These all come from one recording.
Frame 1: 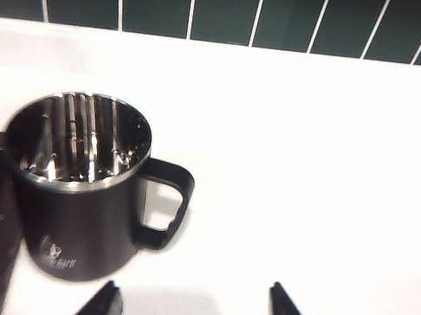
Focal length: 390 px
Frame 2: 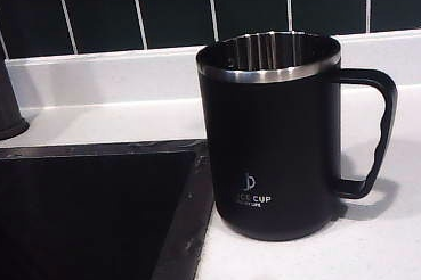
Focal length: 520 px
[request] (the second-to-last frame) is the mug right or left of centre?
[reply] left
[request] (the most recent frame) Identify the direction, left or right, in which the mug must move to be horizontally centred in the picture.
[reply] left
